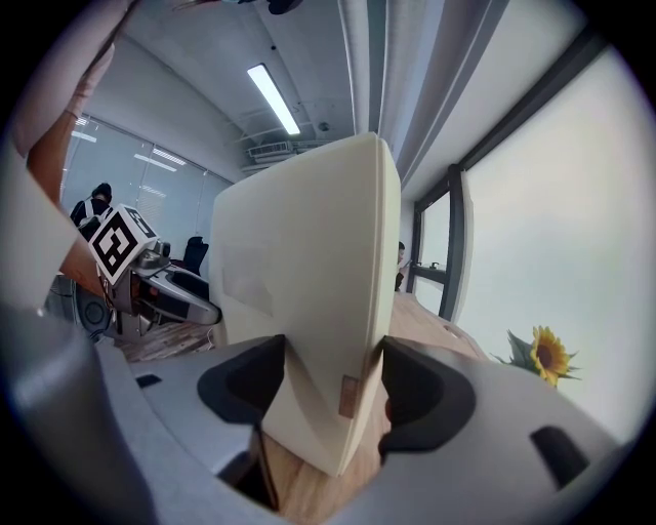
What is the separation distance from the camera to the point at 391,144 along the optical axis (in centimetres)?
108.7

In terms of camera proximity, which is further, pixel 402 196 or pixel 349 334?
pixel 402 196

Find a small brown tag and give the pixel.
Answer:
[349,395]

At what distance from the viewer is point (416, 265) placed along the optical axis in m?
1.766

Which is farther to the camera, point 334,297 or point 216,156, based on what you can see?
point 216,156

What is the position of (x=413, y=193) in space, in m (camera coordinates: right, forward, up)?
(0.939, 1.572, 0.779)

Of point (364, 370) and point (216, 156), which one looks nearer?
point (364, 370)

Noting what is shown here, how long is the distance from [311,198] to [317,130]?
127.95 inches

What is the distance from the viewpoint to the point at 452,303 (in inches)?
36.76

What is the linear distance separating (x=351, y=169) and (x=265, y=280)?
93mm

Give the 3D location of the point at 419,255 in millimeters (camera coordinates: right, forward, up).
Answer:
(1090, 1765, 67)

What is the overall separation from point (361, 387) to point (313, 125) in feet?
10.740

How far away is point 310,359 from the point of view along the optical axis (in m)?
0.093

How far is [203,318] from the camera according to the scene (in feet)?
0.468

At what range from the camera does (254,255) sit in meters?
0.114

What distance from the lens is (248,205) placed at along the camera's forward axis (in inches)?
4.63

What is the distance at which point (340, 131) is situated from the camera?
90.86 inches

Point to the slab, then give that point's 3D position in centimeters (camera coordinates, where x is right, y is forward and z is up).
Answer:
[309, 298], at (-1.4, 9.4, -2.3)

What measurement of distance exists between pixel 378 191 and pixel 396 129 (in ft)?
4.438
